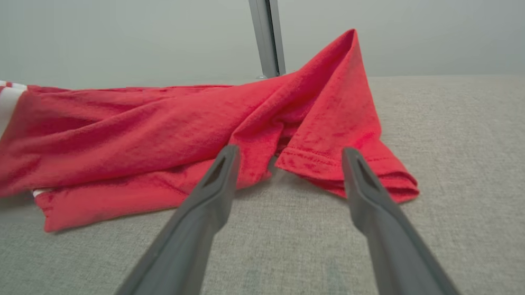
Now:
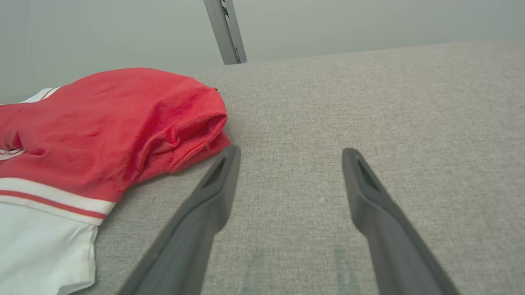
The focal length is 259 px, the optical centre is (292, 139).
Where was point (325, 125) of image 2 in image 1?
hidden
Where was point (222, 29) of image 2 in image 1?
[266, 40]
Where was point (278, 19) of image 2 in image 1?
[321, 34]
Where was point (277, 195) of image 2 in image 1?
[340, 228]
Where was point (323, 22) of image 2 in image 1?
[366, 40]
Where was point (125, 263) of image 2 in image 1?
hidden
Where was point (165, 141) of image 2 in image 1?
hidden
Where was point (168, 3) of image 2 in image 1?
[216, 12]
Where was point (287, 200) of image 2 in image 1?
[351, 234]
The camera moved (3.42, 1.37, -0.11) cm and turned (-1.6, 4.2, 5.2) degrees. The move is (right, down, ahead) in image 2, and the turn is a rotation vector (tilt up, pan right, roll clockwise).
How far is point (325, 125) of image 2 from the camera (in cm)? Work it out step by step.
In image 1: hidden, so can't triangulate
Depth ≈ 22.8 cm
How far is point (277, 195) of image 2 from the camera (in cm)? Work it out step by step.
In image 1: (340, 228)
Lens distortion: small
Corrected for the turn = (340, 228) rotated by (1.6, -4.2, -5.2) degrees = (328, 215)
Parallax in x = 328 − 277 = 51 px
Pixels from centre = 328 − 292 = 36 px
Depth = (focal length × move right − pixels from centre × move ahead) / parallax = (259 × 3.42 − 36 × (-0.11)) / 51 = (885.78 − (-3.96)) / 51 = 889.74 / 51 = 17.4 cm
